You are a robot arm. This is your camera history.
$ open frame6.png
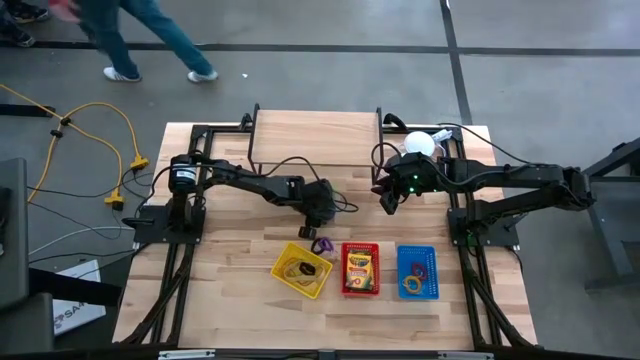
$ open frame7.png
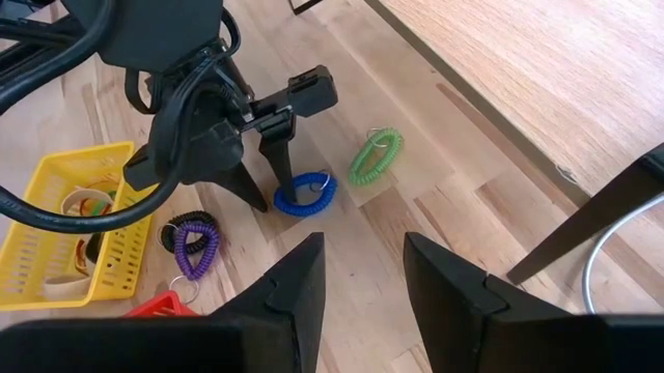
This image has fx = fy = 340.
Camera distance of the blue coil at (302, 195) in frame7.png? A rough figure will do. 0.32m
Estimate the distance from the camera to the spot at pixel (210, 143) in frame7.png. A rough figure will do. 0.20m
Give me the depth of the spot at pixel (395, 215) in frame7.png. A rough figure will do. 0.30m
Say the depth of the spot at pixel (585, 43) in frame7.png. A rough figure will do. 0.16m
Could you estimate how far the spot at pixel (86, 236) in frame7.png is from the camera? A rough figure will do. 0.35m
